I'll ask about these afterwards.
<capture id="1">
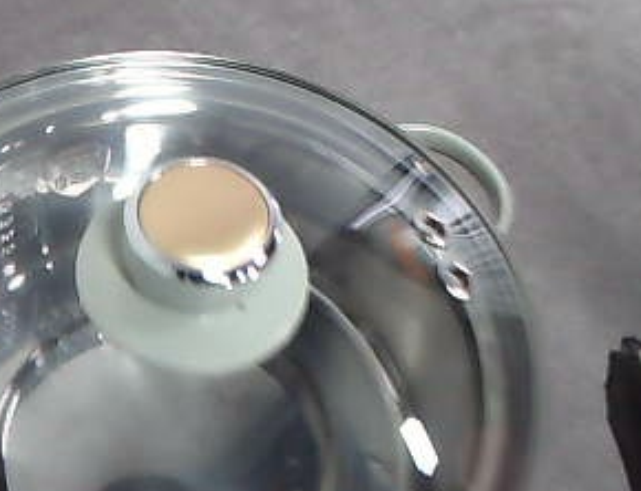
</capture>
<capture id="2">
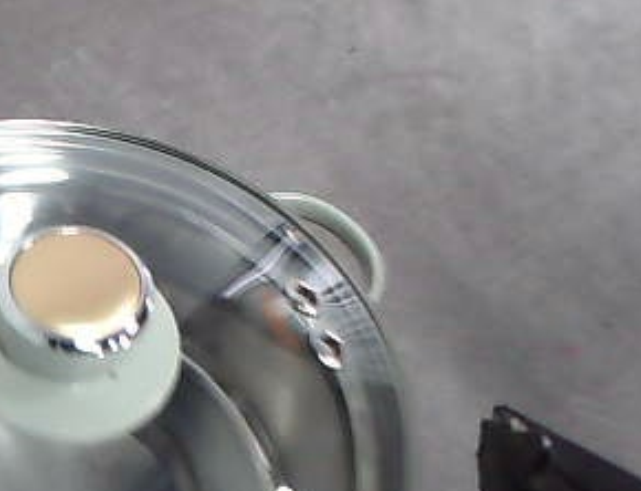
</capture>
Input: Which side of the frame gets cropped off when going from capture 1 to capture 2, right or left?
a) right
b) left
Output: b)
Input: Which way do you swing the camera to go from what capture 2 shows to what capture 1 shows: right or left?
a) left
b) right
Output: a)
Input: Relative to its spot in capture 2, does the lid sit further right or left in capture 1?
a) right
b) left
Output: a)
